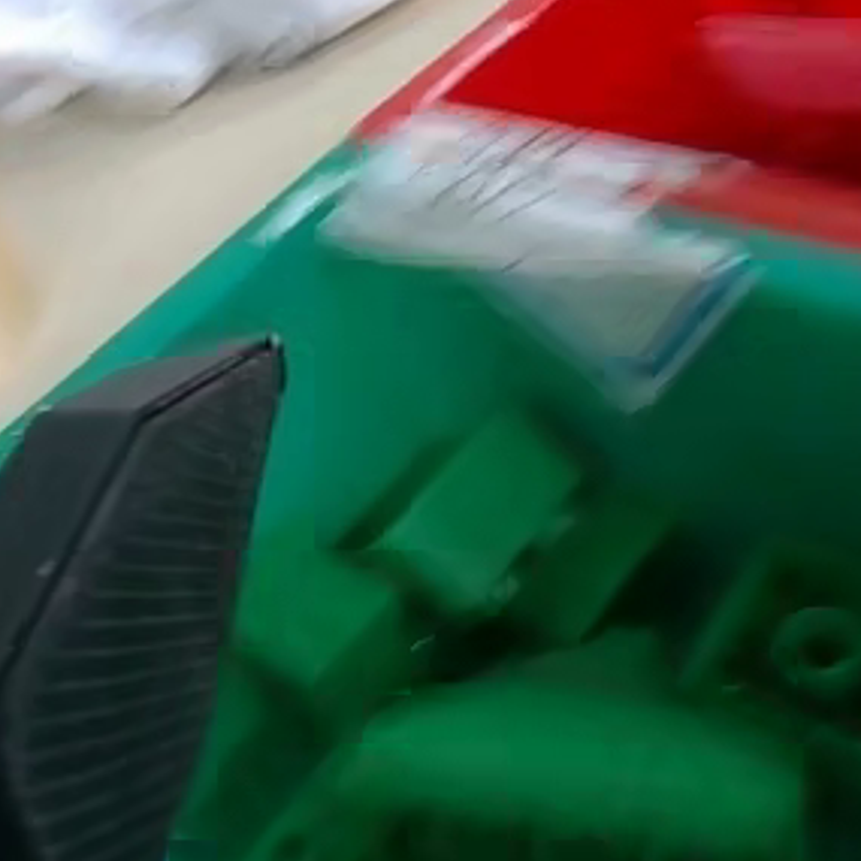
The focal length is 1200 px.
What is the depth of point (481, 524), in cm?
21.0
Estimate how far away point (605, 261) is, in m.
0.19
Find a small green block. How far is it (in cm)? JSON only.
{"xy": [499, 490], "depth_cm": 21.3}
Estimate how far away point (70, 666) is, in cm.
6.2
